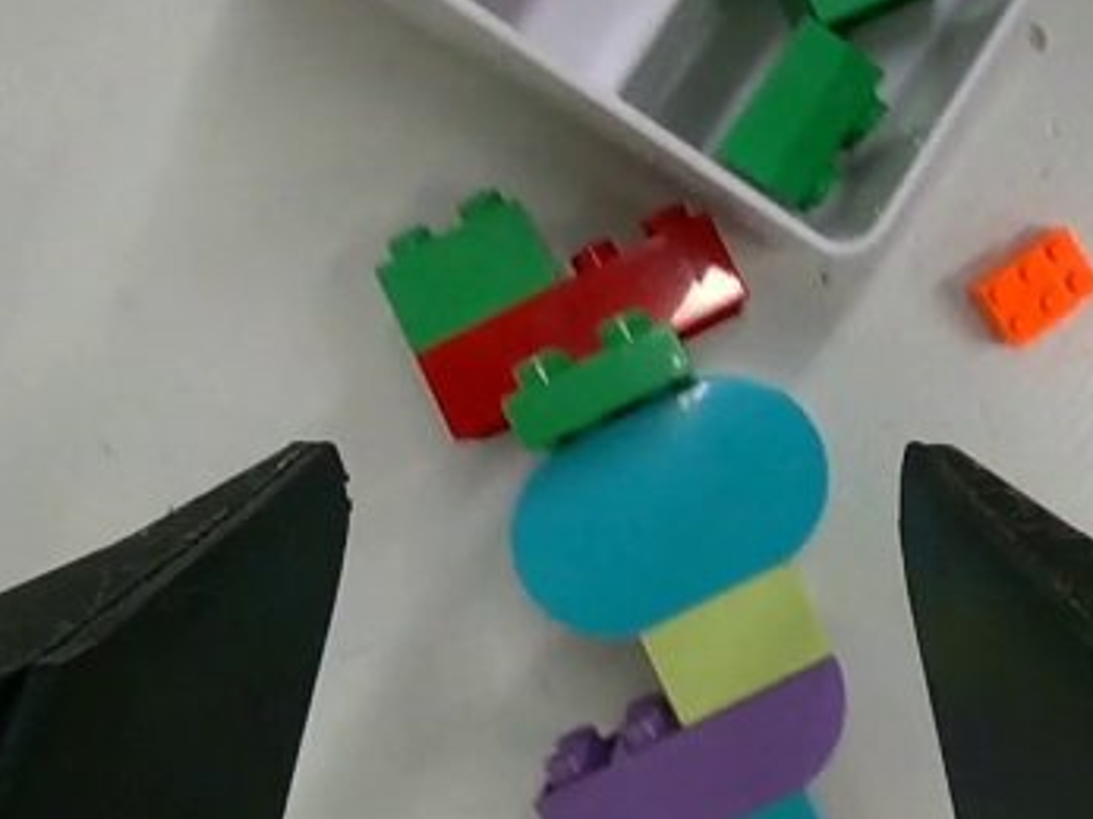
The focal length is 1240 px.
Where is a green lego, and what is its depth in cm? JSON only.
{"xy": [452, 278], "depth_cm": 24.0}
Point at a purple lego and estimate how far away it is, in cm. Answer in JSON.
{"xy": [675, 782], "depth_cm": 23.0}
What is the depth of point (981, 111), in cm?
27.3
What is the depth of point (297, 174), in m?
0.270
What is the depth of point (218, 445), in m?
0.273
